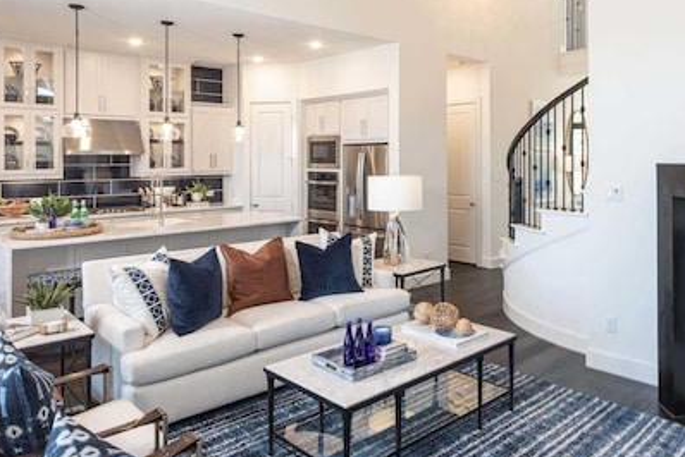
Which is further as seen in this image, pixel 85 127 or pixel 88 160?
pixel 88 160

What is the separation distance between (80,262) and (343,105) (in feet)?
12.4

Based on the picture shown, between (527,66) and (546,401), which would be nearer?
(546,401)

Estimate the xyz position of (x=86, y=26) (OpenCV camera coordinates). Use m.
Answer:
(-2.61, -2.08, 6.25)

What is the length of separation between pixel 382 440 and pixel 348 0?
471 centimetres

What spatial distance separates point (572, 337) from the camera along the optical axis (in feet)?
15.3

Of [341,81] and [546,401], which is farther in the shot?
[341,81]

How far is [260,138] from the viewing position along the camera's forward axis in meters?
8.42

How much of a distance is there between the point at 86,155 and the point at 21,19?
2135 millimetres

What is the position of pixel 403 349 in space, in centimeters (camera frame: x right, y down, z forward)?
(35, 69, 317)

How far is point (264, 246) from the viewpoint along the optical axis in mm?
4599

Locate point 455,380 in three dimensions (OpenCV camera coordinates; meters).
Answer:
(0.79, 1.06, 3.87)

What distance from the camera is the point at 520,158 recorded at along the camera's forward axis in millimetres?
6132

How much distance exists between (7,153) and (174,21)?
2.78 meters

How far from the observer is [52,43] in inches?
282

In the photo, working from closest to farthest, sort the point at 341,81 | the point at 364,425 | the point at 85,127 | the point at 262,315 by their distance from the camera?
the point at 364,425, the point at 262,315, the point at 85,127, the point at 341,81

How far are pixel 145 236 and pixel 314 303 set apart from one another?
2.16 m

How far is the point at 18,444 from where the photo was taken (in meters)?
2.04

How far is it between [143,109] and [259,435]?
5799mm

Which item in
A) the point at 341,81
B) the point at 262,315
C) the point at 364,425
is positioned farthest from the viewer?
the point at 341,81

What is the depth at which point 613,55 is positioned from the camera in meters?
3.92

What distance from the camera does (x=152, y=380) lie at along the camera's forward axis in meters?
3.38

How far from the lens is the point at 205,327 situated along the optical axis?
12.5ft
